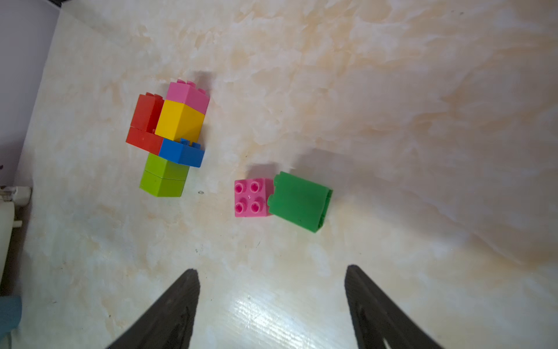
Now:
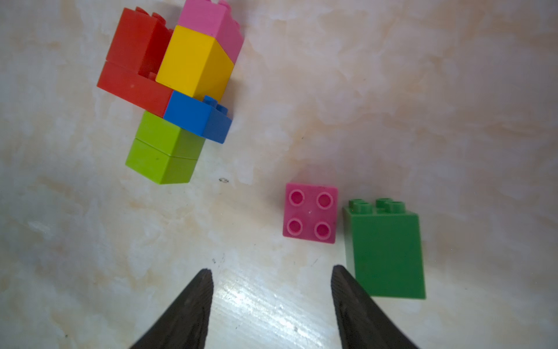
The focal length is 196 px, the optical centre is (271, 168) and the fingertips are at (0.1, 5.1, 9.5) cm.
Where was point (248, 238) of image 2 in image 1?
[216, 231]
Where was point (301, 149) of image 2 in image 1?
[246, 164]
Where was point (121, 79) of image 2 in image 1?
[138, 135]
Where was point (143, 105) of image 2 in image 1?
[148, 149]
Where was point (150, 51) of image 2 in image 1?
[152, 117]
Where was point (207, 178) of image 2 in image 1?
[191, 192]
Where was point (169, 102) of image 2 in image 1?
[161, 145]
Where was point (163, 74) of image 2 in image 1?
[158, 129]
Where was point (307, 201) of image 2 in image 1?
[244, 189]
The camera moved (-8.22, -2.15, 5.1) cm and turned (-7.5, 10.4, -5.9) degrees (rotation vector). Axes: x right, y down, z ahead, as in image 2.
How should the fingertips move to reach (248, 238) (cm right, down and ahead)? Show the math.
Same point in image 1: (216, 231)
Lens distortion: small
Corrected for the turn = (216, 231) rotated by (7.5, -10.4, 5.9) degrees = (172, 199)
Parallax in x = 172 − 248 = -76 px
Pixels from centre = 172 − 271 = -99 px
Depth = (focal length × move right − pixels from centre × move ahead) / parallax = (196 × (-8.22) − (-99) × 5.1) / (-76) = (-1611.12 − (-504.9)) / (-76) = -1106.22 / (-76) = 14.6 cm
Right of the camera ≈ -1.8 cm
Down from the camera ≈ 4.8 cm
Offset = (right, down, depth) − fingertips = (-1.8, 4.8, 14.6) − (0.1, 5.1, 9.5) = (-1.9, -0.3, 5.1) cm
Between the fingers? no
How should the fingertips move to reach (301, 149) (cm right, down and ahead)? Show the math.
Same point in image 1: (246, 164)
Lens distortion: small
Corrected for the turn = (246, 164) rotated by (7.5, -10.4, 5.9) degrees = (210, 133)
Parallax in x = 210 − 301 = -91 px
Pixels from centre = 210 − 271 = -61 px
Depth = (focal length × move right − pixels from centre × move ahead) / parallax = (196 × (-8.22) − (-61) × 5.1) / (-91) = (-1611.12 − (-311.1)) / (-91) = -1300.02 / (-91) = 14.3 cm
Right of the camera = (x − centre x) × depth / focal length = (301 − 271) × 14.3 / 196 = 2.2 cm
Down from the camera = (y − centre y) × depth / focal length = (149 − 168) × 14.3 / 196 = -1.4 cm
Offset = (right, down, depth) − fingertips = (2.2, -1.4, 14.3) − (0.1, 5.1, 9.5) = (2.1, -6.5, 4.8) cm
Between the fingers? no
